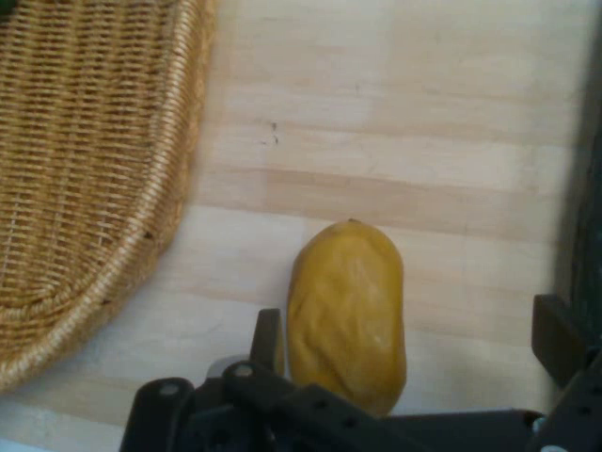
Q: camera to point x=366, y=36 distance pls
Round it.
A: Looks like 12in.
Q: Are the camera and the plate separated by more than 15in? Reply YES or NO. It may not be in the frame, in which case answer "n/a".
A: n/a
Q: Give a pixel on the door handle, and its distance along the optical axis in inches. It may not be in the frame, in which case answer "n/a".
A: n/a
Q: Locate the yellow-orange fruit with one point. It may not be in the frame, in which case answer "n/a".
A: x=348, y=316
